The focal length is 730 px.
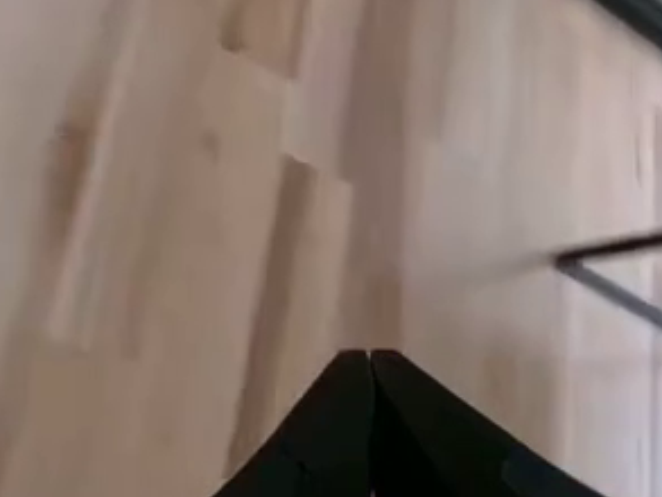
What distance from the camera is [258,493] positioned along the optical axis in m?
0.06

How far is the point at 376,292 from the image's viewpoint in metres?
0.38

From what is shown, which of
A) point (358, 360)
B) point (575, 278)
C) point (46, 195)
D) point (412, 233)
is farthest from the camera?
point (575, 278)

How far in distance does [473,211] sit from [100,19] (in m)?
0.23

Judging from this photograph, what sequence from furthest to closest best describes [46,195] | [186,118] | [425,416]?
[186,118]
[46,195]
[425,416]

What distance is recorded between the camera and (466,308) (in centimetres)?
41.5

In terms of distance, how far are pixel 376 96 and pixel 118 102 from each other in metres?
0.15

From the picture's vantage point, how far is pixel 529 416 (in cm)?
42.8

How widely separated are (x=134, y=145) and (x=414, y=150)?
16.6cm

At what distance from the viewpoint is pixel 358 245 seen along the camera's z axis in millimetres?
377

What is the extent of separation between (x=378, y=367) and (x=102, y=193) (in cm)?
22.9

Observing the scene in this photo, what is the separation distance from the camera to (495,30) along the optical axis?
47.9cm

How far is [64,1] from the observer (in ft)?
1.01

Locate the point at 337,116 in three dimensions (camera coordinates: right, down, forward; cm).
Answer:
(0.3, -6.9, 38.6)

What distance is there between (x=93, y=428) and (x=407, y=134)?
0.23m

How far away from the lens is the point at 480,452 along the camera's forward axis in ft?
0.24

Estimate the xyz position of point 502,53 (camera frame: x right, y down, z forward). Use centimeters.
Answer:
(11.1, -12.7, 47.9)

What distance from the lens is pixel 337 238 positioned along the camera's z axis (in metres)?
0.37

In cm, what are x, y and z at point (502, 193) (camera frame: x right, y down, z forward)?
(10.5, -3.4, 45.2)

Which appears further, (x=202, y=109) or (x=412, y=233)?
(x=412, y=233)

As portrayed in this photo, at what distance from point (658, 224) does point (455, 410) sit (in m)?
0.52

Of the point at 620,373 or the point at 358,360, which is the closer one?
the point at 358,360

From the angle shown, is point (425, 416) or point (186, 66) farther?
point (186, 66)
